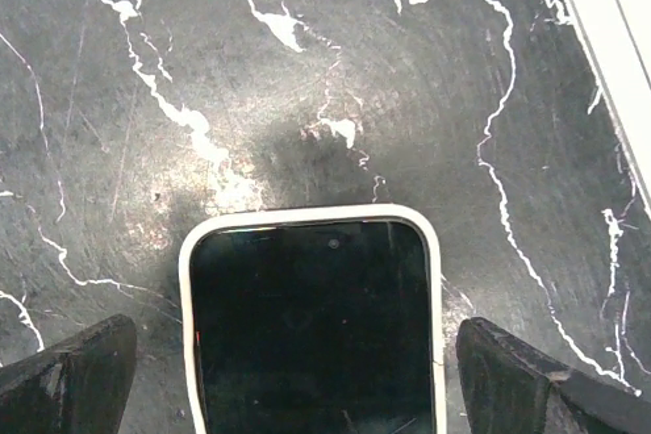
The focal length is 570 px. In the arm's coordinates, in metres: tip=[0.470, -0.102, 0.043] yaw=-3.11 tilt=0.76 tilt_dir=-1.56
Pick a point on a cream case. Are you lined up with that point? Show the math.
Cream case: pixel (312, 375)
Spot straight below the gripper: (296, 312)
Gap right in the picture ≈ 0.004 m
Gap up in the picture ≈ -0.020 m
Picture right, in the arm's axes = (cos(yaw), sin(yaw)) = (cos(-3.11), sin(-3.11)) = (-1.000, -0.032)
Picture up, in the arm's axes = (-sin(yaw), cos(yaw)) = (0.032, -1.000)
Move = gap right × picture right + gap up × picture up = 0.004 × (-1.000, -0.032) + (-0.020) × (0.032, -1.000) = (-0.005, 0.020) m
Target = tip + move = (0.470, -0.102) + (-0.005, 0.020) = (0.465, -0.082) m
Length of the move = √((-0.005)² + 0.020²) = 0.021 m
Lined up (within 0.02 m)? 0.021 ≥ 0.02, so no
